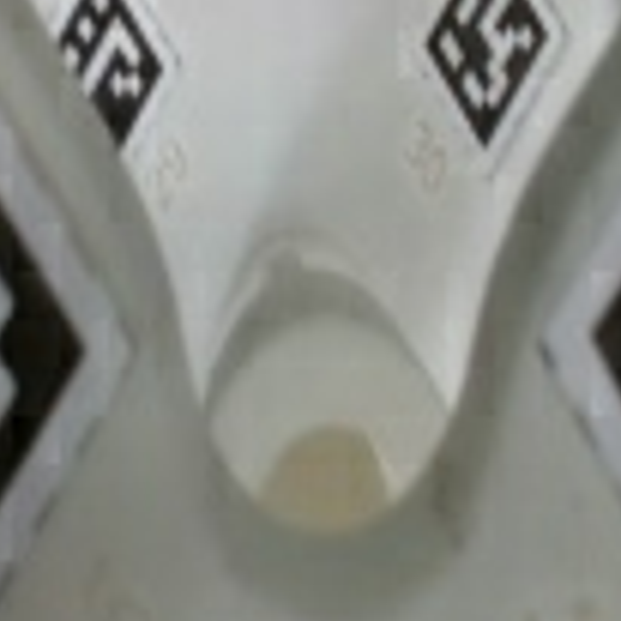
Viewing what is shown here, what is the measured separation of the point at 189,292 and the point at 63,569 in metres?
0.157

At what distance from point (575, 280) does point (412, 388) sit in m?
0.069

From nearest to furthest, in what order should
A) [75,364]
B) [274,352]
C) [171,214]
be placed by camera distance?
[75,364], [274,352], [171,214]

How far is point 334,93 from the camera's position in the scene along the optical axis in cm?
22.4

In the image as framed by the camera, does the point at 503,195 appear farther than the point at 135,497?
Yes

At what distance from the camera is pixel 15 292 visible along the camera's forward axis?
6.5cm

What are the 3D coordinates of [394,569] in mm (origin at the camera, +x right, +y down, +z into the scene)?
(7, 11, 73)

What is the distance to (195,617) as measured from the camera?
0.071m

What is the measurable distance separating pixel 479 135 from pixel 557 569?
16.1cm

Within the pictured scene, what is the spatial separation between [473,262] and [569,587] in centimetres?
15.9

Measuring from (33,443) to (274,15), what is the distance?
162 mm

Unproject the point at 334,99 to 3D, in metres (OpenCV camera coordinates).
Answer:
(0.006, -0.028, 0.224)

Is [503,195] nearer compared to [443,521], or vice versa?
[443,521]

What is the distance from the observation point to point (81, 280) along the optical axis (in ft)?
0.215

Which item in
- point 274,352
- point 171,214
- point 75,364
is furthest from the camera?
point 171,214

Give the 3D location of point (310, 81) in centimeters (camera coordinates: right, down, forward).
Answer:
(0.0, -3.0, 22.4)

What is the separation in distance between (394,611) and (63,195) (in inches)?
1.17

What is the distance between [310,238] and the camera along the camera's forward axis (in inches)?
8.90

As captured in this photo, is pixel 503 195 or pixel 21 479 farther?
pixel 503 195

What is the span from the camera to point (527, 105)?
0.227 metres

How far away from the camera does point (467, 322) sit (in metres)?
0.229

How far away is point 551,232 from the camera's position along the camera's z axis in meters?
0.068

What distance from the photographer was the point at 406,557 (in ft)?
0.241
